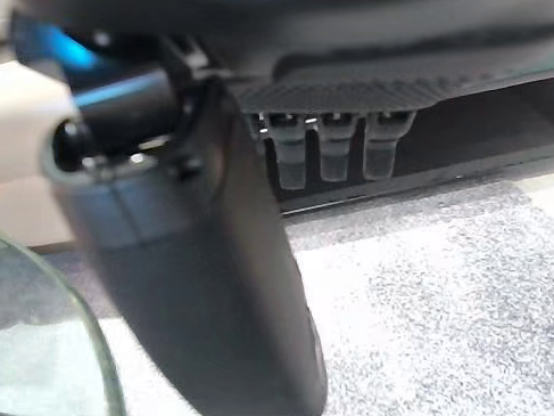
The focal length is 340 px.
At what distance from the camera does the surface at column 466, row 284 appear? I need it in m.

0.480 m

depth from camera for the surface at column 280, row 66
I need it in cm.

6.0 cm

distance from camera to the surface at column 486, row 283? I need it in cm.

47.5 cm

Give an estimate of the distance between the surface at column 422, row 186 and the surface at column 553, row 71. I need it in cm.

25.4 cm

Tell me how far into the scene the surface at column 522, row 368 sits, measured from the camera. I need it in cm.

39.1 cm

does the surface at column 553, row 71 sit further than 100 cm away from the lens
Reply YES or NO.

NO

